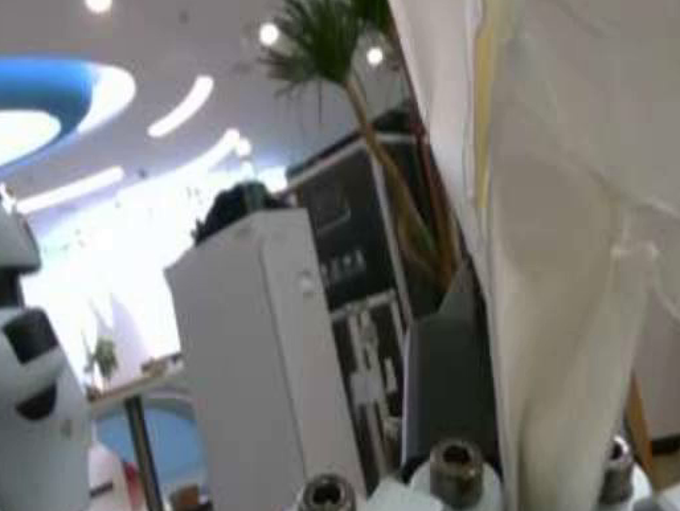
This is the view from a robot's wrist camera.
Measured from the camera, the surface at [371, 407] sits behind the surface at [66, 452] by 1.1 meters.
The 3D distance between the surface at [332, 407] and the surface at [66, 452] comes to 0.9 meters.
The surface at [293, 252] is at a depth of 2.1 meters.
Between the surface at [69, 509] and the surface at [332, 407], the object deeper in the scene is the surface at [332, 407].
